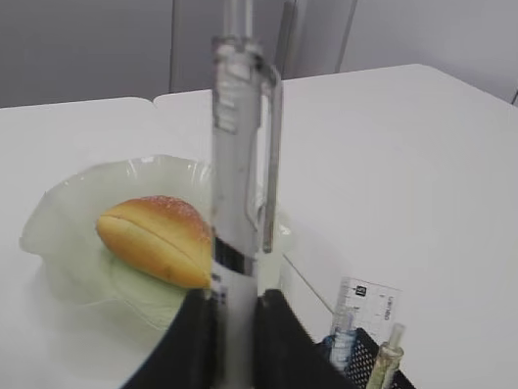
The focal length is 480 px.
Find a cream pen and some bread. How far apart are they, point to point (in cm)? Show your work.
Cream pen: at (389, 354), depth ~ 23.2 cm
Bread: at (157, 233), depth ~ 38.7 cm
Difference across the image ~ 14.5 cm
Depth difference = 38.7 - 23.2 = 15.5 cm
Total distance = sqrt(difference across the image**2 + depth difference**2) = sqrt(14.5**2 + 15.5**2) = 21.2 cm
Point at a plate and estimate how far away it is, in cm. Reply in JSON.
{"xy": [87, 274], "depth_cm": 41.1}
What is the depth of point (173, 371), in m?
0.082
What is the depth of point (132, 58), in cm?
115.9
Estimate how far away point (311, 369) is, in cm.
8.1
